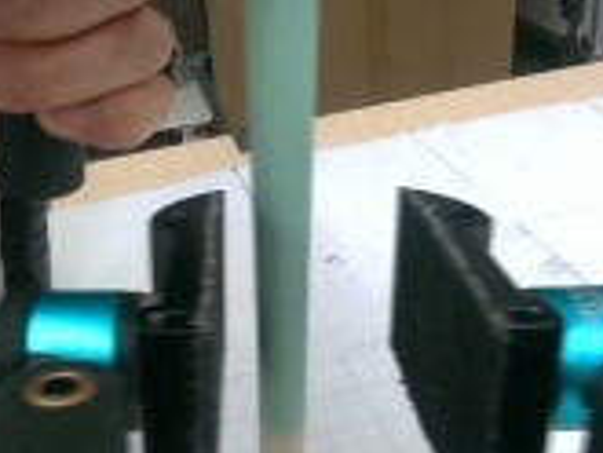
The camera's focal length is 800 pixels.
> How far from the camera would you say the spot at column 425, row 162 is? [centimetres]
50.7 cm.
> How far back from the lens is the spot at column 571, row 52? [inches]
89.5 in.
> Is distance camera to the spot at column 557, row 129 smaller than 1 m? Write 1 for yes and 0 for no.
1
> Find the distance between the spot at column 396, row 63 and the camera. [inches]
78.3 in.
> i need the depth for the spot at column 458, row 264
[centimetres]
9.3 cm.
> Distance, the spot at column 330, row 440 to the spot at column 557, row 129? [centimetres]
31.6 cm.
